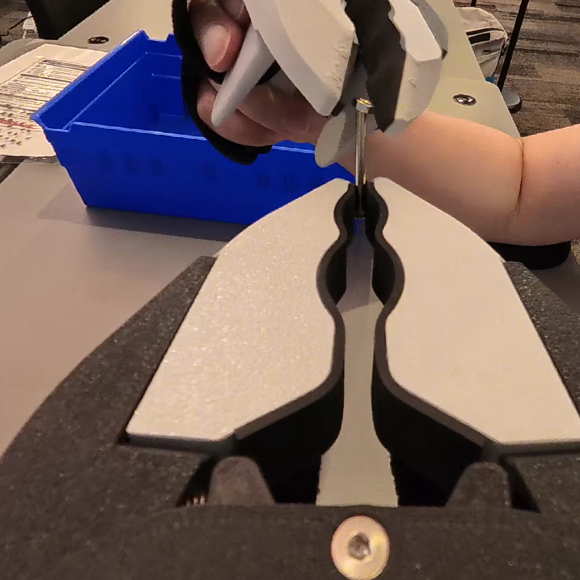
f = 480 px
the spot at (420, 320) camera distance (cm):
8.1
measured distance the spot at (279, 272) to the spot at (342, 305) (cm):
31.9
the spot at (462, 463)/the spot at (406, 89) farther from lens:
spot at (406, 89)
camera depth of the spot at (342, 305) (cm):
40.8
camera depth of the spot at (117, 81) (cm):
50.7
